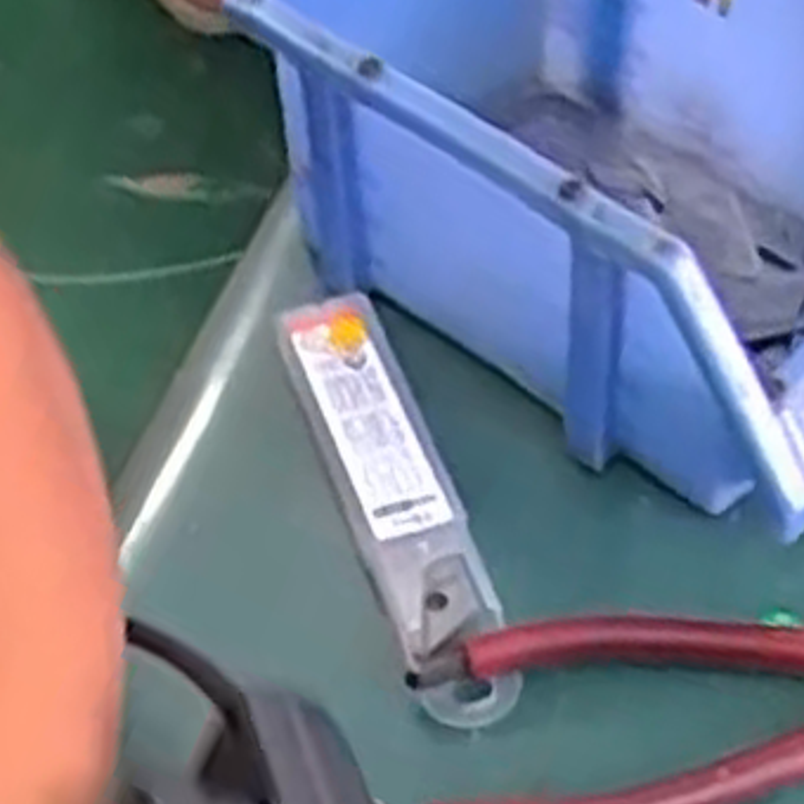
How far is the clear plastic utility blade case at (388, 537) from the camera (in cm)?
38.3
